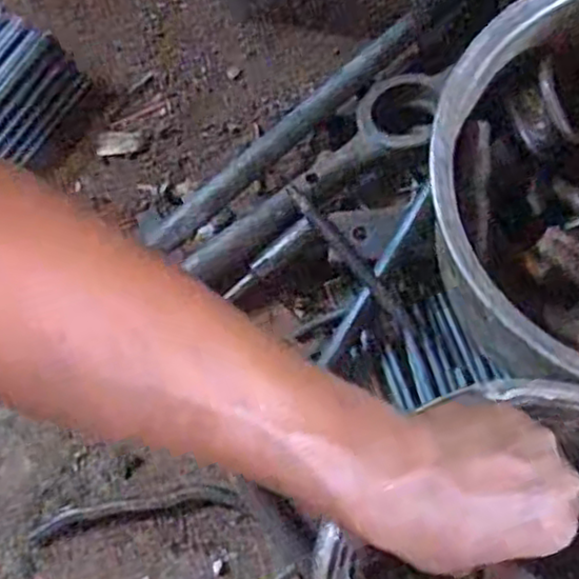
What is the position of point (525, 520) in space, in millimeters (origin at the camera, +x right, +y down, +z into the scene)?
(108, 106, 330)

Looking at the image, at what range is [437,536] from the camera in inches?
12.45

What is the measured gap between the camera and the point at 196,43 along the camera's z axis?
0.568 m

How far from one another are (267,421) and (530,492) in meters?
0.142

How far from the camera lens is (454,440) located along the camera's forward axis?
319 millimetres

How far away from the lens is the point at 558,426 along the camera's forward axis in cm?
41.9

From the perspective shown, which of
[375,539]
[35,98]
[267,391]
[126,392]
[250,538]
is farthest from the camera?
[35,98]

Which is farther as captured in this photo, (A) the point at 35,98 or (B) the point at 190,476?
(A) the point at 35,98

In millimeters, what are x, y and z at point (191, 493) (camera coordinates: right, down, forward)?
(-65, 133, 474)

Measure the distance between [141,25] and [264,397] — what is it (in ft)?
1.382

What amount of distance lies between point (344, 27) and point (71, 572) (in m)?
0.447

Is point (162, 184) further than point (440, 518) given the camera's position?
Yes

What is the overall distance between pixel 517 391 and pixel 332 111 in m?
0.257

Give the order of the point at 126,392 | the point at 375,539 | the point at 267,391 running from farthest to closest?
the point at 375,539 > the point at 267,391 > the point at 126,392

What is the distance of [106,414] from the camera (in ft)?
0.801

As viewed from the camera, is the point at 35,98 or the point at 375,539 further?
the point at 35,98

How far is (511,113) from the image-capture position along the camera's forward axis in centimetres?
40.3

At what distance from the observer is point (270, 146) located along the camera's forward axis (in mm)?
504

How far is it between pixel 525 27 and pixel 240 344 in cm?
24.4

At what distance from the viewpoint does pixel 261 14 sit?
0.580 m

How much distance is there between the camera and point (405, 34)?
0.533 metres

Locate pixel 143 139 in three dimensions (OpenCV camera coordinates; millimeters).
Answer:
(-112, -116, 549)

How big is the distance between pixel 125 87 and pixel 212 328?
38.1 centimetres
